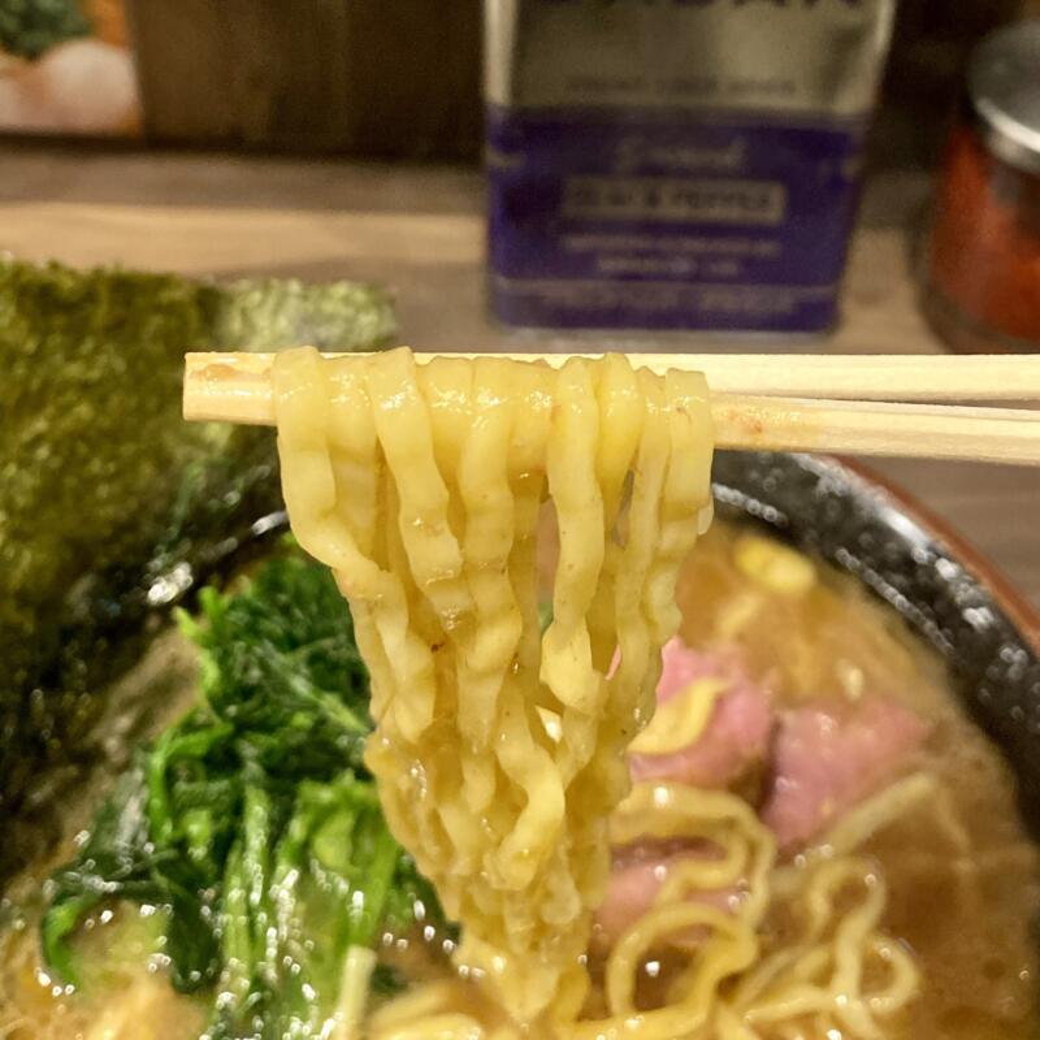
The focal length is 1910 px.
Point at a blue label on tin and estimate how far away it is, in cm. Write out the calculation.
Pixel: (670, 219)
Edges: (490, 216), (852, 219)
Span in pixels = √((852 - 490)² + (219 - 216)²) = 362 px
Real span ≈ 9.3 cm
Depth = focal length · real span / span in pixels = 1910 · 9.3 / 362 = 49.1 cm
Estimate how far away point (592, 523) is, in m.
0.30
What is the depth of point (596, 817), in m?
0.34
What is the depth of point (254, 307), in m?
0.46
